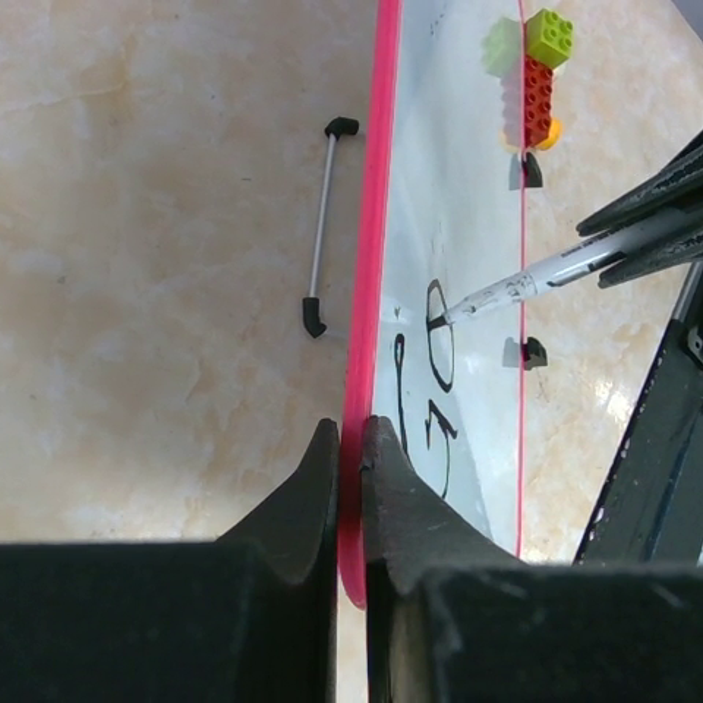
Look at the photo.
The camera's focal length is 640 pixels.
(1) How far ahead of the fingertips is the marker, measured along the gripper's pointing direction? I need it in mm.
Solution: Something like 63 millimetres.
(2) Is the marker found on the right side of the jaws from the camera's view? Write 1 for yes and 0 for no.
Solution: 1
